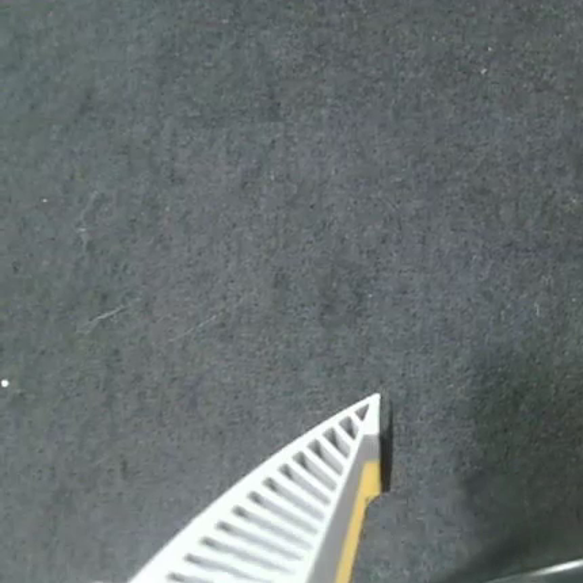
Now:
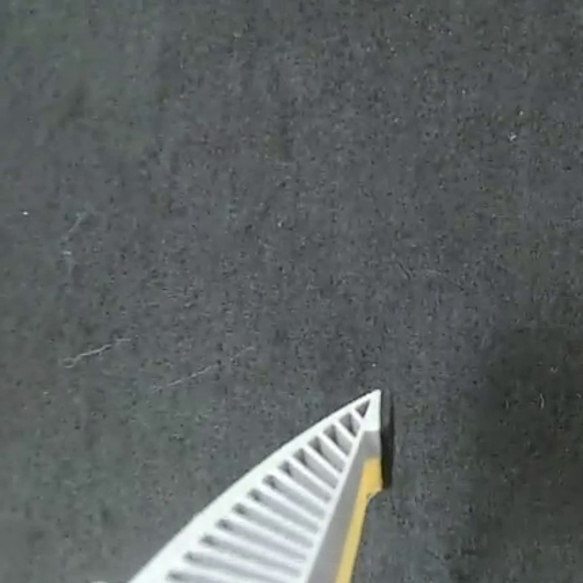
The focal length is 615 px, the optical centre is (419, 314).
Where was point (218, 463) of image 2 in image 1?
[229, 405]
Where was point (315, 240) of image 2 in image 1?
[306, 189]
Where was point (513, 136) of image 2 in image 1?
[484, 70]
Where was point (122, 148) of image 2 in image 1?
[128, 132]
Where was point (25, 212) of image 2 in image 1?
[44, 199]
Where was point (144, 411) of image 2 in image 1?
[157, 364]
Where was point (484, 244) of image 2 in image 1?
[466, 171]
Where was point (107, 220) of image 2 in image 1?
[117, 196]
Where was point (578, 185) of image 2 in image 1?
[551, 104]
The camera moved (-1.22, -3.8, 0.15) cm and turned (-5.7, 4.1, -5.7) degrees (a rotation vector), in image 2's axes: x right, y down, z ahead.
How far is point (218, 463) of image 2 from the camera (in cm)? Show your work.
Match in image 1: (229, 405)
Lens distortion: small
Without the rotation = (229, 405) rotated by (5.7, -4.1, 5.7) degrees = (176, 323)
Parallax in y = 323 - 463 = -140 px
Pixels from centre = 323 - 314 = 9 px
Depth = (focal length * move down - pixels from centre * move ahead) / parallax = (615 * (-3.8) - 9 * 0.15) / (-140) = (-2337 - 1.35) / (-140) = -2338.35 / (-140) = 16.7 cm
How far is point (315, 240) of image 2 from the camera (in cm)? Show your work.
Match in image 1: (306, 189)
Lens distortion: small
Without the rotation = (306, 189) rotated by (5.7, -4.1, 5.7) degrees = (273, 108)
Parallax in y = 108 - 240 = -132 px
Pixels from centre = 108 - 314 = -206 px
Depth = (focal length * move down - pixels from centre * move ahead) / parallax = (615 * (-3.8) - (-206) * 0.15) / (-132) = (-2337 - (-30.9)) / (-132) = -2306.1 / (-132) = 17.5 cm
